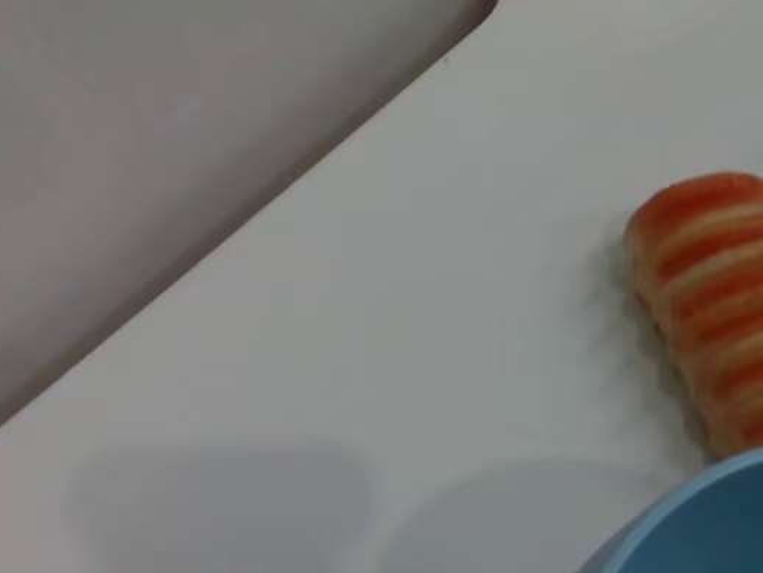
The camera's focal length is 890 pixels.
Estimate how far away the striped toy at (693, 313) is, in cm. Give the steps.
True size ~ 8.0 cm
Edges: (693, 179), (693, 406)
Apparent size = 406 - 179 = 227 px
Distance = focal length * true size / apparent size = 890 * 8.0 / 227 = 31.4 cm
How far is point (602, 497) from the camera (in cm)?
30.2
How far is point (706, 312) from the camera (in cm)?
29.7
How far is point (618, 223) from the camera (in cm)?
35.3
